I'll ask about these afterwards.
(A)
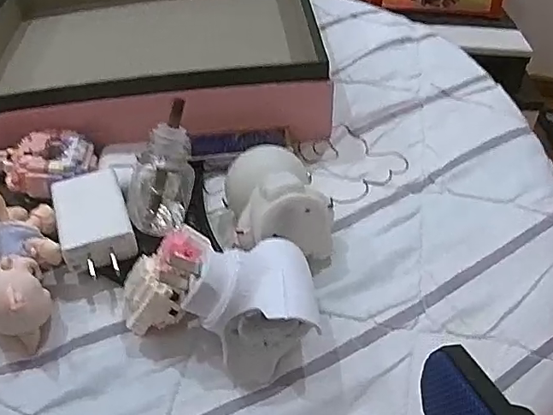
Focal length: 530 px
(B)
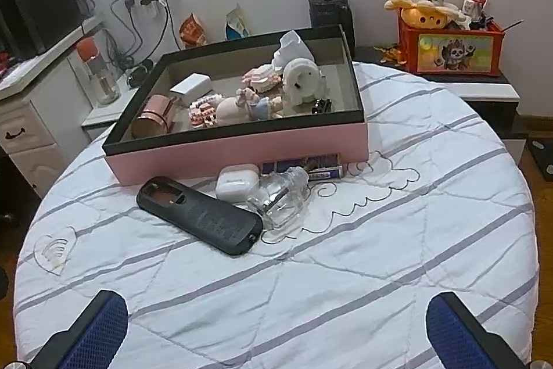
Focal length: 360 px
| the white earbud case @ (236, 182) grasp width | 42 millimeters |
